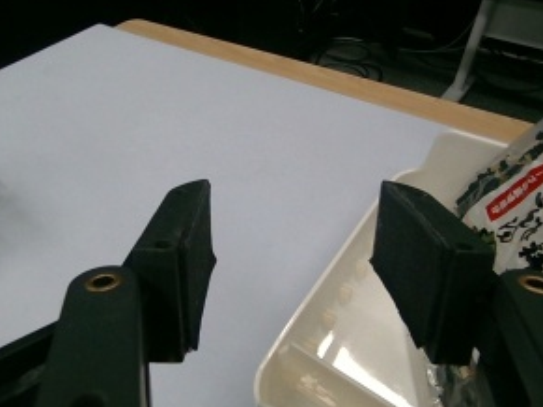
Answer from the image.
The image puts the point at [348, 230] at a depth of 0.355 m.
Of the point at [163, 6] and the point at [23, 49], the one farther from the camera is the point at [163, 6].
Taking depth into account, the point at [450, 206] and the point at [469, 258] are 0.267 m apart.
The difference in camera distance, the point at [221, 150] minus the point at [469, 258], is 0.363 m.
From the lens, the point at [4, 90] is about 0.532 m away.
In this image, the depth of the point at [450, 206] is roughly 0.317 m.
